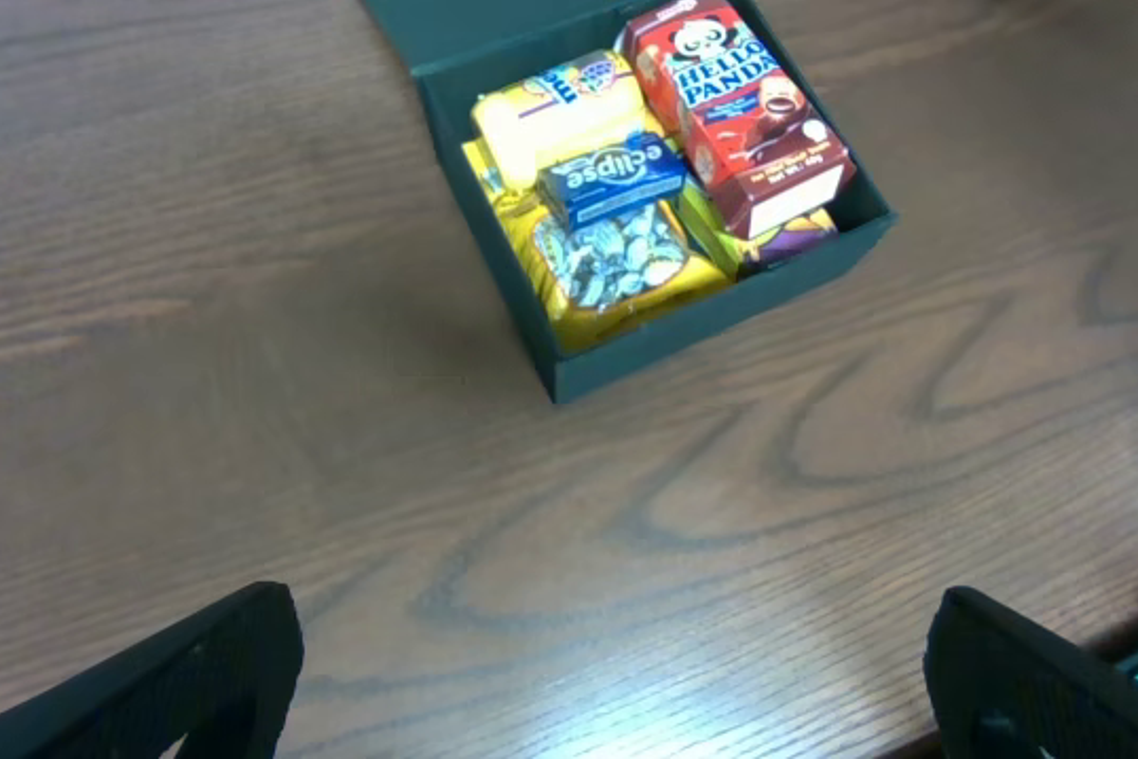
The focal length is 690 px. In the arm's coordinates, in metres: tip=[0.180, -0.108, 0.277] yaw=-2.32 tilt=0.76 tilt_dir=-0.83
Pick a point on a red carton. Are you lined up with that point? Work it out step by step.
Red carton: at (764, 149)
Going straight down, the gripper lands at: (561, 601)
Error right in the image ≈ 0.094 m
Error up in the image ≈ 0.220 m
Image right, in the arm's axes = (cos(yaw), sin(yaw)) = (cos(-2.32), sin(-2.32)) = (-0.681, -0.732)
Image up, in the arm's axes = (-sin(yaw), cos(yaw)) = (0.732, -0.681)
Move = error right × image right + error up × image up = 0.094 × (-0.681, -0.732) + 0.220 × (0.732, -0.681) = (0.097, -0.219) m
New position = tip + move = (0.180, -0.108) + (0.097, -0.219) = (0.277, -0.327) m
Length of the move = √(0.097² + (-0.219)²) = 0.240 m
Lined up (within 0.02 m)? 0.240 ≥ 0.02, so no
